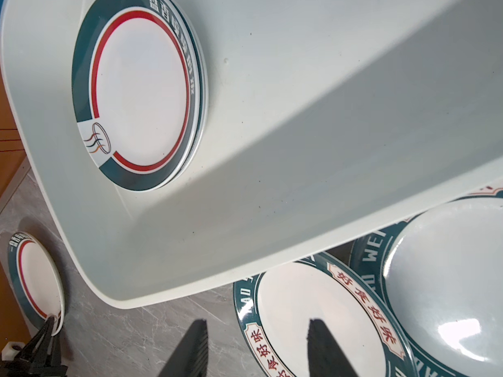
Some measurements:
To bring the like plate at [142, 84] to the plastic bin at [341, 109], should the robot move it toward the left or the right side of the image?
right
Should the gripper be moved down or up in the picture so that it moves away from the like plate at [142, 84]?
down
